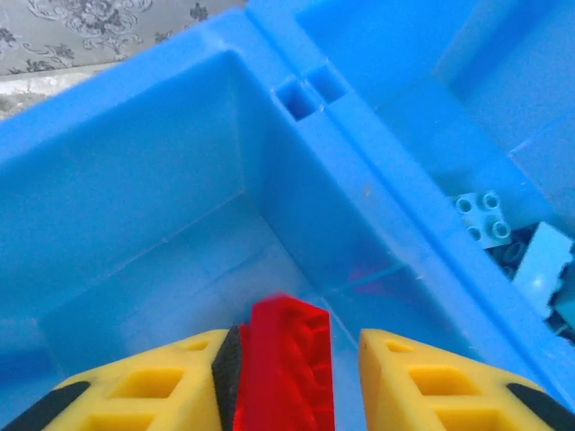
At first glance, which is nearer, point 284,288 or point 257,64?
point 257,64

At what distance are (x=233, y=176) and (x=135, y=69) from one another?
82 millimetres

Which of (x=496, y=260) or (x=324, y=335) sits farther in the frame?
(x=496, y=260)

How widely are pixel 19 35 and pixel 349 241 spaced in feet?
0.777

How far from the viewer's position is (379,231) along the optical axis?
89mm

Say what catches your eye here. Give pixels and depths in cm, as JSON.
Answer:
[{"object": "red lego", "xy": [287, 359], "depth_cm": 13.0}]

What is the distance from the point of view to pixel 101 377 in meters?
0.065

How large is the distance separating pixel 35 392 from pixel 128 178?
0.341 feet

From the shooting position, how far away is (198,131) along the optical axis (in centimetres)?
12.3

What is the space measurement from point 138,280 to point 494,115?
23.0cm

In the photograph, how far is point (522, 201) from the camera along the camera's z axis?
0.217m

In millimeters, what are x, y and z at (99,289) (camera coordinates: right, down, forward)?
(-99, 38, 180)

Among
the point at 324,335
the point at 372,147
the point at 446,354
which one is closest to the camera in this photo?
the point at 446,354

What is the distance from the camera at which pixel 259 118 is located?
114 mm

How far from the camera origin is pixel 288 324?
139 mm

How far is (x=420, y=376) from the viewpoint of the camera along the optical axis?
69 mm

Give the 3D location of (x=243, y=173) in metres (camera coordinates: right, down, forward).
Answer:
(-0.024, -0.021, 0.175)

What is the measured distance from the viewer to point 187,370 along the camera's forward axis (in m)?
0.068
